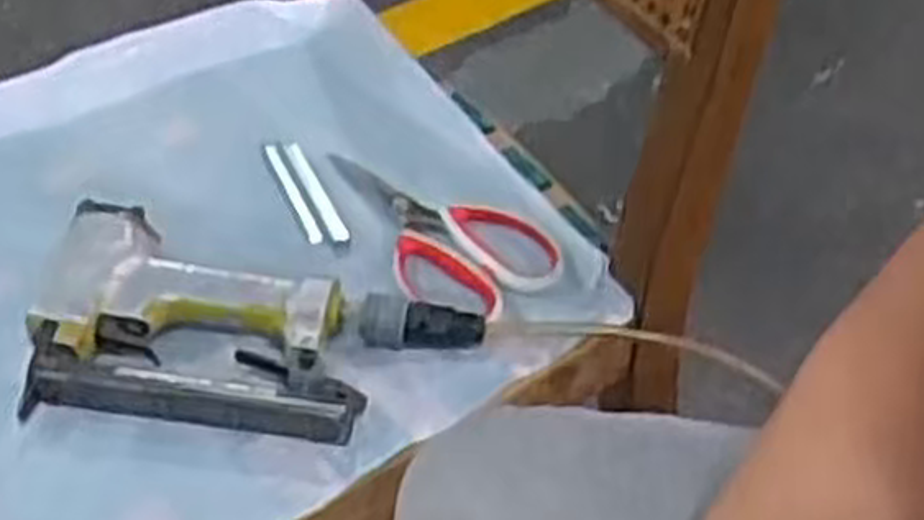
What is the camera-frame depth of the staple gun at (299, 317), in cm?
75.2
